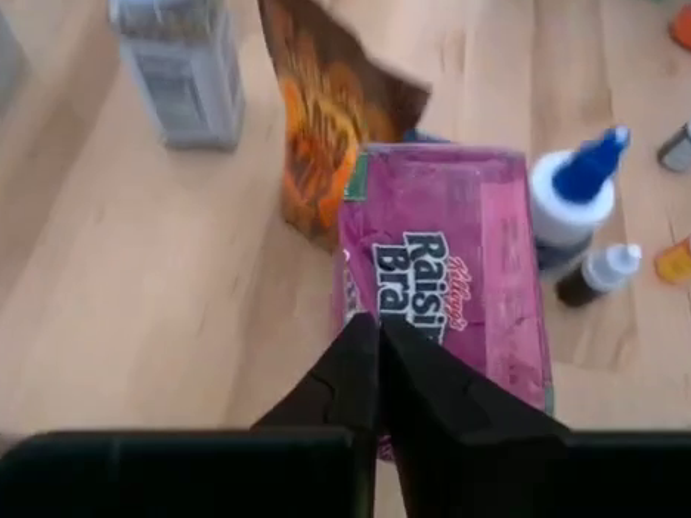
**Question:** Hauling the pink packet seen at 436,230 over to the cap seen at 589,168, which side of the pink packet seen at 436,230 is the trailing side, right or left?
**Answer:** Left

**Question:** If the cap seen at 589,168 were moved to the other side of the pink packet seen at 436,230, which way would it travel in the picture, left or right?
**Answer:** Left

